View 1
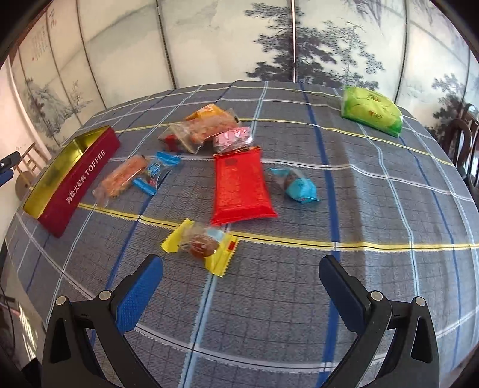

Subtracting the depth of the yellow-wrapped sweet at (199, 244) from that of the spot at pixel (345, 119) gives 15.8 cm.
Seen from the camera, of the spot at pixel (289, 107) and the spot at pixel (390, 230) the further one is the spot at pixel (289, 107).
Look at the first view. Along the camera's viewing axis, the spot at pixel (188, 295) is 13.8 cm out.
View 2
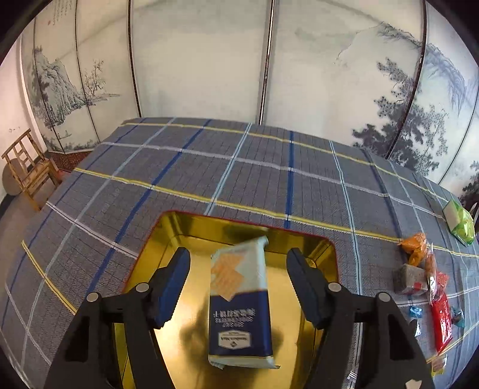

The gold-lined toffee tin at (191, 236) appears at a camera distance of 21.1 cm.
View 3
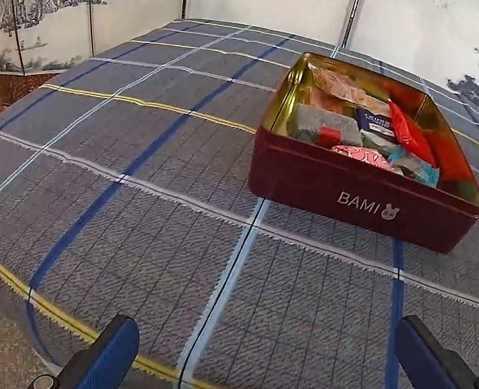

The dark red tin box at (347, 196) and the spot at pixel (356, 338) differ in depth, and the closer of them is the spot at pixel (356, 338).
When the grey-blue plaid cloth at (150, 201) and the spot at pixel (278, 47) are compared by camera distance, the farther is the spot at pixel (278, 47).
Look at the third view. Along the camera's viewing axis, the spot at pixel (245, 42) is 53.9 cm out.
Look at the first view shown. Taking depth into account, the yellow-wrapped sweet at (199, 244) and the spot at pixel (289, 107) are 33.5 cm apart.
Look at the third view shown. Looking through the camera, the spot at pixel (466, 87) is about 66.4 cm away.
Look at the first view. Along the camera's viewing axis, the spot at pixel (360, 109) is 26.8 cm out.
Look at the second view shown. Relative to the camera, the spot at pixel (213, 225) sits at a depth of 18.4 cm.
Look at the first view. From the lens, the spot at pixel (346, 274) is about 7.6 cm away.
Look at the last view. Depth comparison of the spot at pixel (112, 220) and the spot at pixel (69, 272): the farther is the spot at pixel (112, 220).
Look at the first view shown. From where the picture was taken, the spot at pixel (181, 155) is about 25.9 cm away.
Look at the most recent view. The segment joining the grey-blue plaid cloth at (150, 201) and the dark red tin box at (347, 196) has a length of 13.5 cm.
